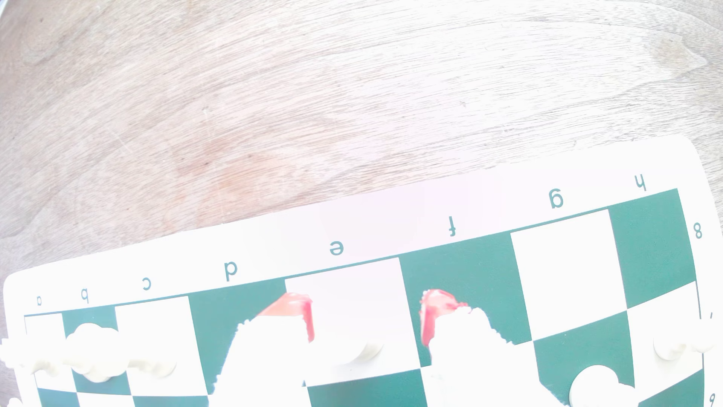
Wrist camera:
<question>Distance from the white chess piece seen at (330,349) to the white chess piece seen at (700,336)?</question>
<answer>0.143 m.</answer>
